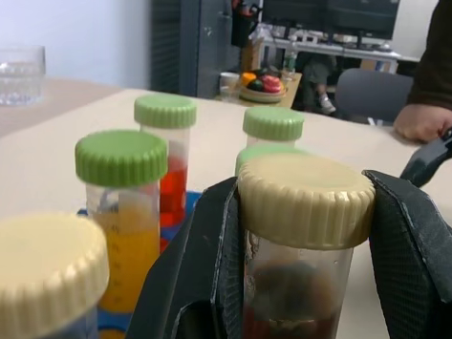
Jaw opening for the cream cap at pixel column 304, row 201? No need to be exact. Answer: Approximately 30 mm
Let me know the depth of the cream cap at pixel column 304, row 201. No need to be exact. Answer: Approximately 77 mm
